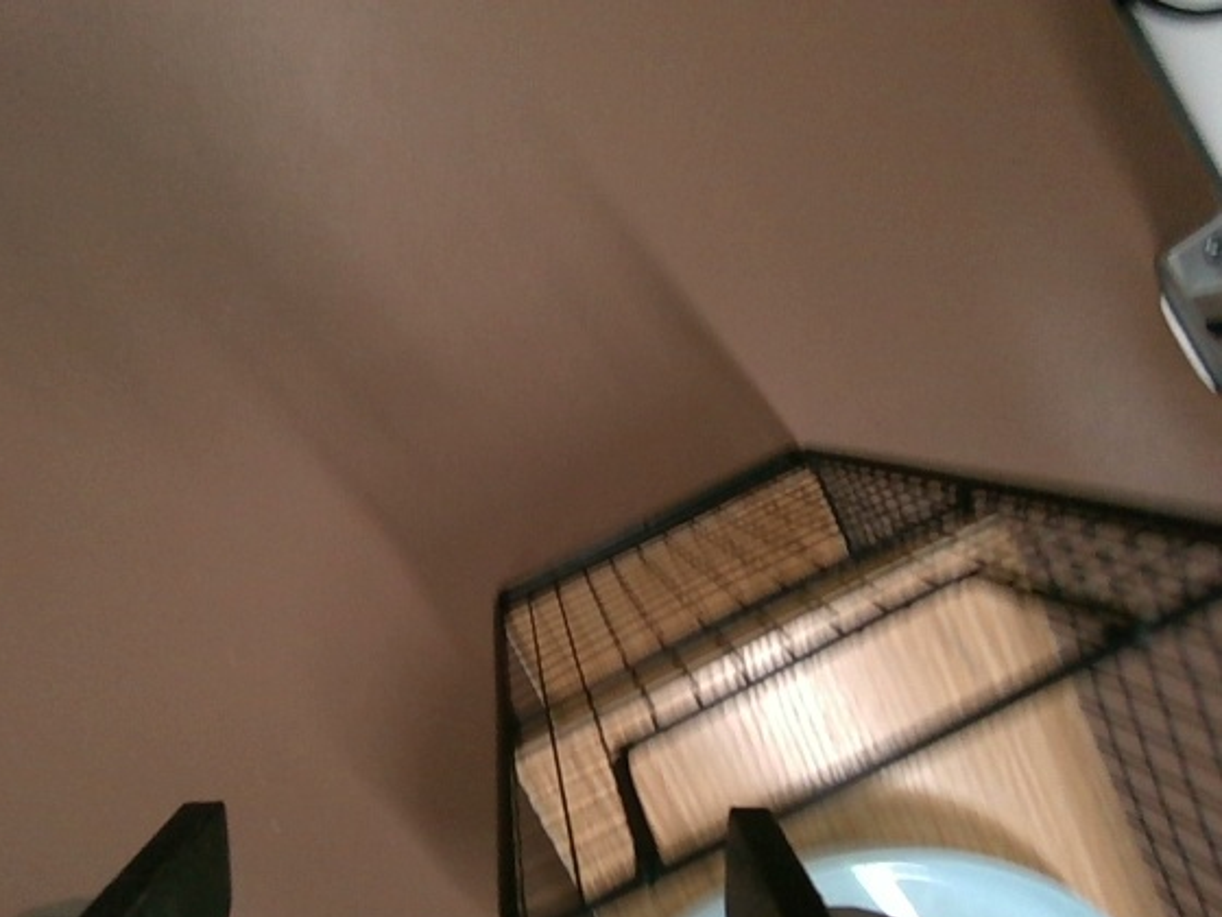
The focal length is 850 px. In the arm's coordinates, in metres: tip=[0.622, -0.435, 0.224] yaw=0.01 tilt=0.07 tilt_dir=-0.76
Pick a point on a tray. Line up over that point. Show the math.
Tray: pixel (873, 699)
Going straight down, the gripper lands at: (483, 600)
Gap right in the picture ≈ 0.113 m
Gap up in the picture ≈ 0.001 m
Picture right, in the arm's axes = (cos(yaw), sin(yaw)) = (cos(0.01), sin(0.01)) = (1.000, 0.010)
Picture up, in the arm's axes = (-sin(yaw), cos(yaw)) = (-0.010, 1.000)
Move = gap right · picture right + gap up · picture up = 0.113 · (1.000, 0.010) + 0.001 · (-0.010, 1.000) = (0.113, 0.002) m
Goal = tip + move = (0.622, -0.435) + (0.113, 0.002) = (0.735, -0.433) m
Distance to move = √(0.113² + 0.002²) = 0.113 m
Lined up before moving (within 0.02 m)? 0.113 ≥ 0.02, so no
